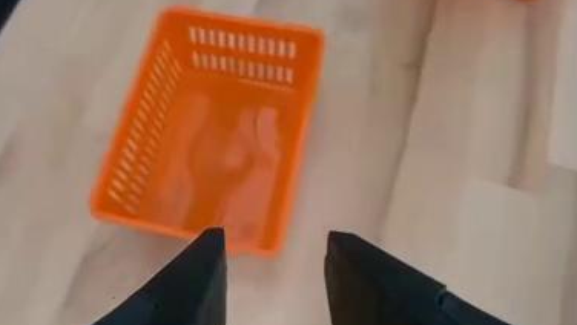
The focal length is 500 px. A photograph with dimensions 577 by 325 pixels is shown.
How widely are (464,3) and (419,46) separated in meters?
0.056

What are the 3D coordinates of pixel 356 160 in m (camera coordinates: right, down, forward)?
(0.046, -0.002, 0.352)

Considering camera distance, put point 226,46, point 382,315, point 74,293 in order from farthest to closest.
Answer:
point 226,46
point 74,293
point 382,315

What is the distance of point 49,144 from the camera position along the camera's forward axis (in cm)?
34.7

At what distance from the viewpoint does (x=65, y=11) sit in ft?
1.287

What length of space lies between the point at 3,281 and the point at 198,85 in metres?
0.191

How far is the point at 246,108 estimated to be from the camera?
1.186 feet

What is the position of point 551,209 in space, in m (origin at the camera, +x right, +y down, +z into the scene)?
(0.171, 0.031, 0.344)

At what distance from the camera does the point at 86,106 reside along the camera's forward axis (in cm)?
35.9

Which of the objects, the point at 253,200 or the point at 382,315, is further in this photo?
the point at 253,200

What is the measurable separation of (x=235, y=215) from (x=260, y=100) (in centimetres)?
8.8

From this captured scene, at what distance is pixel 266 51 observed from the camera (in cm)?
34.1

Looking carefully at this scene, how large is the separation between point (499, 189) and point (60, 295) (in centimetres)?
29.9

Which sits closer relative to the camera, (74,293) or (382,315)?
(382,315)

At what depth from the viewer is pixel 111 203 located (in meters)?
0.289

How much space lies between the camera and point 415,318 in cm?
6.9

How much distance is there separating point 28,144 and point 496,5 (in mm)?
375

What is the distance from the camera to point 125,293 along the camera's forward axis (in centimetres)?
31.0

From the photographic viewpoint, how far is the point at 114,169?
289 mm

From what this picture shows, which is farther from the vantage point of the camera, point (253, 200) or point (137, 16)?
point (137, 16)

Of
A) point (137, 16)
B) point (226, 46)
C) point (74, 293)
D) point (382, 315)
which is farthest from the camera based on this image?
point (137, 16)

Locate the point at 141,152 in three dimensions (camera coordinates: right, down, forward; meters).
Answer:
(-0.098, -0.007, 0.321)

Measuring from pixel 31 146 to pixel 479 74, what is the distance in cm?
33.5
